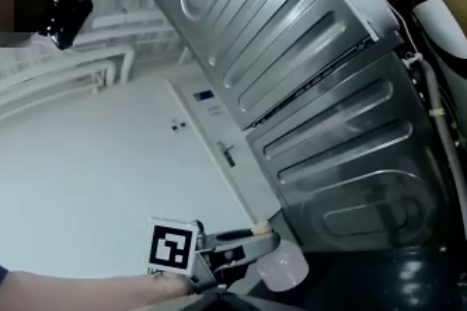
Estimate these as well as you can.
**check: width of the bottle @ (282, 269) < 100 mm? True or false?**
true

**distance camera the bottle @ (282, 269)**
That's 31.5 cm.

